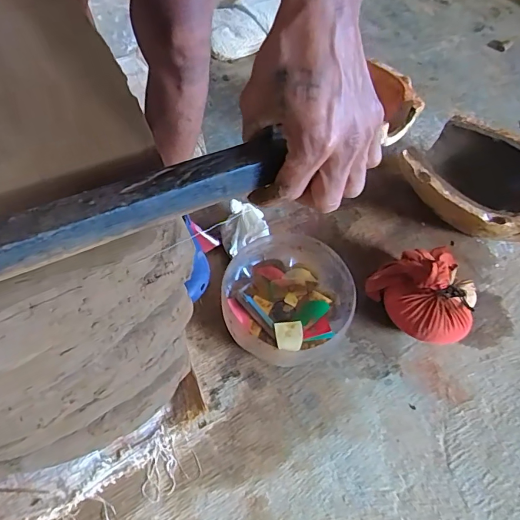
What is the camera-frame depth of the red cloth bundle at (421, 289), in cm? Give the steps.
Edge pixels: (365, 293), (476, 293)
Physical size across the view ~ 22.7 cm
Size in the image = 476 - 365 = 111 px
Focal length ~ 420 px
Distance from the camera = focal length * physical size / size in the image = 420 * 22.7 / 111 = 85.9 cm
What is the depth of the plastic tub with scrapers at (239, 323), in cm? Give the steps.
Edge pixels: (220, 299), (356, 299)
Physical size across the view ~ 26.6 cm
Size in the image = 356 - 220 = 136 px
Distance from the camera = focal length * physical size / size in the image = 420 * 26.6 / 136 = 82.1 cm
